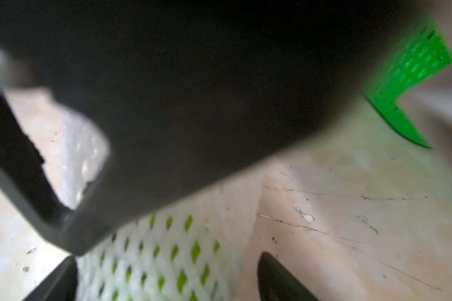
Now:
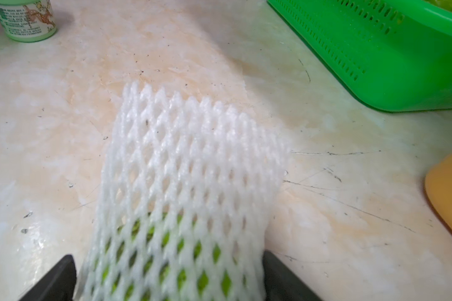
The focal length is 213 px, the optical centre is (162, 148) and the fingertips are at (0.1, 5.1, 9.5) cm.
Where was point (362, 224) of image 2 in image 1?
[405, 291]
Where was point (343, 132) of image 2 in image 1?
[380, 172]
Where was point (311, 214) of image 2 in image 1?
[341, 272]
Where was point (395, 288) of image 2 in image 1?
out of view
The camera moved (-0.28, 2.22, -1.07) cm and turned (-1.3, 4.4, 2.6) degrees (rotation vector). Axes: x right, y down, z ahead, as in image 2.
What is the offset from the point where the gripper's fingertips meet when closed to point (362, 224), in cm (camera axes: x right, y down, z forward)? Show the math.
Same point in image 1: (405, 291)
Lens distortion: small, but non-square pixels can throw off triangulation
Depth ≈ 16.2 cm
Right of the camera ≈ 15.2 cm
Down from the camera ≈ 5.5 cm
From the fingertips = (right, down, depth) - fingertips = (15.2, 5.5, 16.2) - (0.1, 5.1, 9.5) = (15.1, 0.4, 6.7) cm
Between the fingers? no
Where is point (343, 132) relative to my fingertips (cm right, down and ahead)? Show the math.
Same point in image 1: (380, 172)
Lens distortion: small, but non-square pixels can throw off triangulation
Depth ≈ 21.7 cm
Right of the camera = (x - centre x) * depth / focal length = (343 - 162) * 21.7 / 213 = 18.4 cm
Down from the camera = (y - centre y) * depth / focal length = (132 - 148) * 21.7 / 213 = -1.6 cm
From the fingertips = (right, down, depth) - fingertips = (18.4, -1.6, 21.7) - (0.1, 5.1, 9.5) = (18.3, -6.7, 12.2) cm
Between the fingers? no
